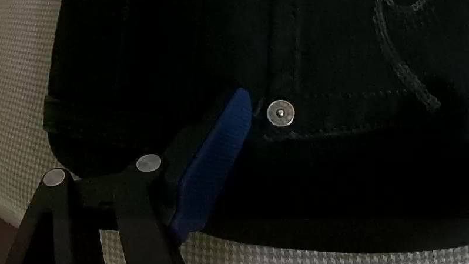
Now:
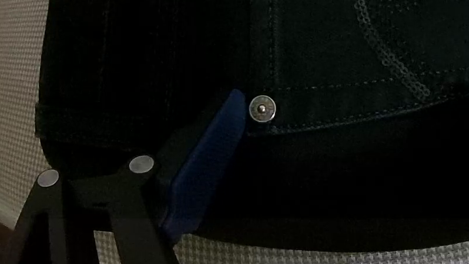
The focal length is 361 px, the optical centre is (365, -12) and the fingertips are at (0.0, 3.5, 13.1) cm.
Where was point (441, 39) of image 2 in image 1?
[452, 55]
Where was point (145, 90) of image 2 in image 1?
[164, 91]
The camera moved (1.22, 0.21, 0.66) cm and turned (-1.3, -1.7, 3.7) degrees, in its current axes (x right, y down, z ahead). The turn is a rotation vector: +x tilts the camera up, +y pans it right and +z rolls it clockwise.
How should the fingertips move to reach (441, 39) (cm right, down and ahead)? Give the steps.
Match in image 1: (452, 55)
Lens distortion: small
Corrected for the turn = (452, 55) rotated by (1.3, 1.7, -3.7) degrees = (467, 41)
Shift in x = 467 − 441 = 26 px
Pixels from centre = 467 − 365 = 102 px
Depth = (focal length × move right − pixels from centre × move ahead) ÷ shift = (361 × 1.22 − 102 × 0.66) ÷ 26 = (440.42 − 67.32) ÷ 26 = 373.1 ÷ 26 = 14.4 cm
Right of the camera = (x − centre x) × depth ÷ focal length = (441 − 365) × 14.4 ÷ 361 = 3.0 cm
Down from the camera = (y − centre y) × depth ÷ focal length = (39 − (-12)) × 14.4 ÷ 361 = 2.0 cm
From the fingertips = (right, down, depth) − fingertips = (3.0, 2.0, 14.4) − (0.0, 3.5, 13.1) = (3.0, -1.5, 1.3) cm
Would closing now pinch that exact spot? no
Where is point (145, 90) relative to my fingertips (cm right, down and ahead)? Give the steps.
Match in image 1: (164, 91)
Lens distortion: too large to triangulate
Estimated depth ≈ 11.1 cm
Right of the camera ≈ -8.1 cm
Down from the camera ≈ 3.8 cm
From the fingertips = (right, down, depth) − fingertips = (-8.1, 3.8, 11.1) − (0.0, 3.5, 13.1) = (-8.1, 0.3, -2.0) cm
Would closing now pinch that exact spot? no
